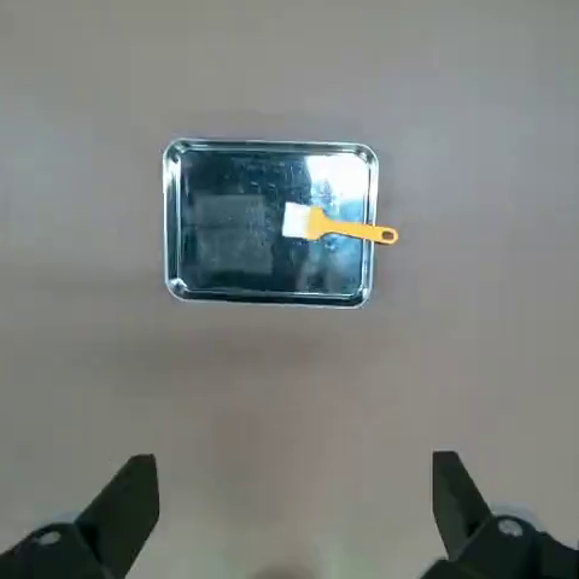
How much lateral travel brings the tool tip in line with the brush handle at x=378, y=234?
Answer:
I'd say 73 millimeters right.
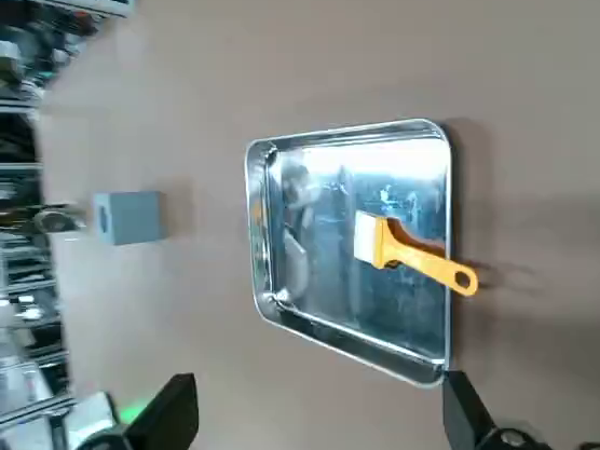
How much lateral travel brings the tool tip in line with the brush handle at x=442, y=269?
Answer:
I'd say 75 millimeters right.
